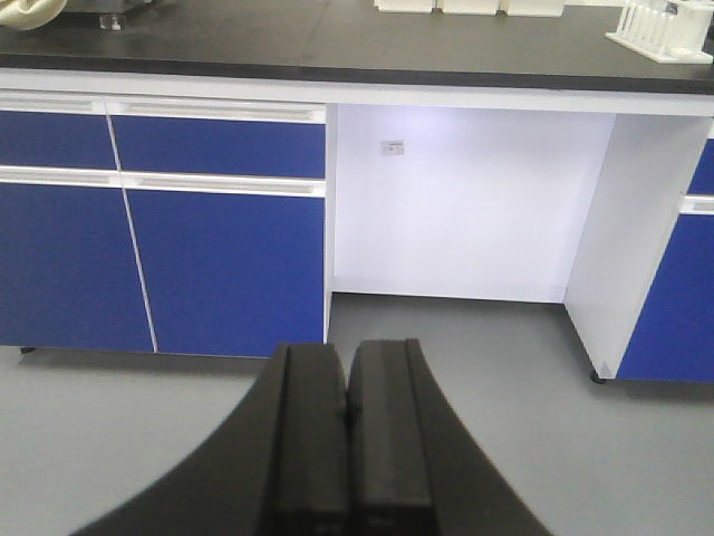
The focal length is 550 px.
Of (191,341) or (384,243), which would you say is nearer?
(191,341)

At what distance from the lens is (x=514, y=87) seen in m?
0.907

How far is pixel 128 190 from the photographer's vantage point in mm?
1069

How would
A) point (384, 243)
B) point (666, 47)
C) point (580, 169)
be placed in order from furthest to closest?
point (384, 243)
point (580, 169)
point (666, 47)

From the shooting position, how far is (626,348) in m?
1.172

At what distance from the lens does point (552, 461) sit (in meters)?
1.093

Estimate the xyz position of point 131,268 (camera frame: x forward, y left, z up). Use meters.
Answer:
(1.167, 0.456, -0.053)

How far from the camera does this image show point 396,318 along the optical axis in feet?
4.750

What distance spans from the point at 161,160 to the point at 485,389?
2.771 feet

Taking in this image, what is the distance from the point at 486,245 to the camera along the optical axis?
4.812ft

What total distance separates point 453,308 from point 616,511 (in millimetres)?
606

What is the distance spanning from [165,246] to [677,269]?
3.299 feet

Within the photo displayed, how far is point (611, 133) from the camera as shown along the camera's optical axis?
4.201 ft

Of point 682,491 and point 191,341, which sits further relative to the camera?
point 191,341

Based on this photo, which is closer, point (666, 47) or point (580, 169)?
point (666, 47)

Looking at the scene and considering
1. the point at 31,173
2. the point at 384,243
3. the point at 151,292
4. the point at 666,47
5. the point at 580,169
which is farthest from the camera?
the point at 384,243

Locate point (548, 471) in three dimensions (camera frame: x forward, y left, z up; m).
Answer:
(1.073, -0.387, -0.440)

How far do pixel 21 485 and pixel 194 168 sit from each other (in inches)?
26.98

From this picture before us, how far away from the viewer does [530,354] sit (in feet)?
4.412

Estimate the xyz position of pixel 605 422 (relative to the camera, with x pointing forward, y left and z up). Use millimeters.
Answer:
(1175, -543, -377)

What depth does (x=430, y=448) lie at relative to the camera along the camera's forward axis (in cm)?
8.1

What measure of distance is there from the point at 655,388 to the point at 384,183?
0.782 meters

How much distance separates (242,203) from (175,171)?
137 millimetres
